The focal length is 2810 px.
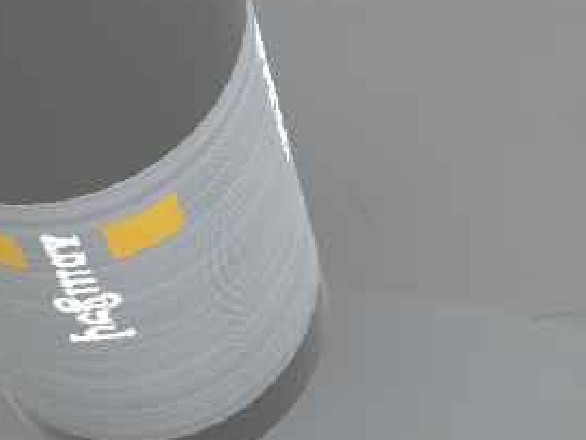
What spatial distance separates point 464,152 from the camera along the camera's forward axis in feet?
1.639

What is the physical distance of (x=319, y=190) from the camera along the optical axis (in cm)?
50.0

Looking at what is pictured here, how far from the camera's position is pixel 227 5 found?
1.260 feet

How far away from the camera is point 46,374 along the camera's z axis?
0.445 m

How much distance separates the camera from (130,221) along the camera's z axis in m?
0.398
